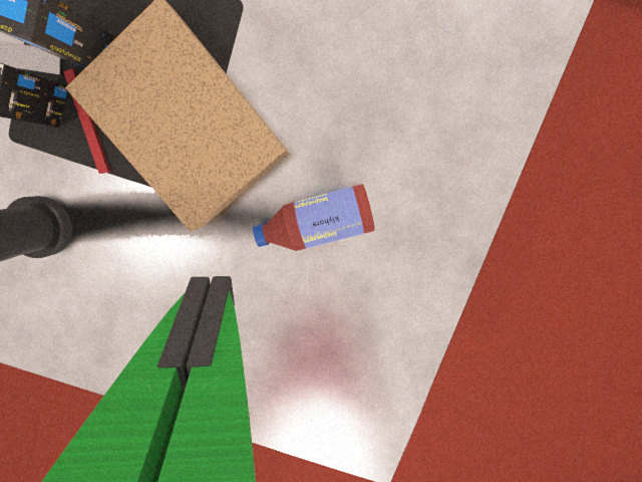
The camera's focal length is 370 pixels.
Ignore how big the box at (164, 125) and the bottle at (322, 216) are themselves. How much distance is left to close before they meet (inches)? Approximately 1.9 in
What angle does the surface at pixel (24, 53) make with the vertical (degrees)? Approximately 90°
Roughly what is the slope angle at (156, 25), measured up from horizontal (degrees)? Approximately 0°
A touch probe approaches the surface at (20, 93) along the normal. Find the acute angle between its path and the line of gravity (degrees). Approximately 90°
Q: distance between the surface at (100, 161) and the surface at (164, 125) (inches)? Approximately 5.0 in
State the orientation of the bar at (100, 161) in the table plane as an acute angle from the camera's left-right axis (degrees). Approximately 76°
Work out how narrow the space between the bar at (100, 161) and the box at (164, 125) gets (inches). Approximately 0.2 in
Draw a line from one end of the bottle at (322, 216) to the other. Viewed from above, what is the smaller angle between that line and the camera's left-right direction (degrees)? Approximately 15°
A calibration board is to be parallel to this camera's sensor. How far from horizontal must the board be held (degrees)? Approximately 10°
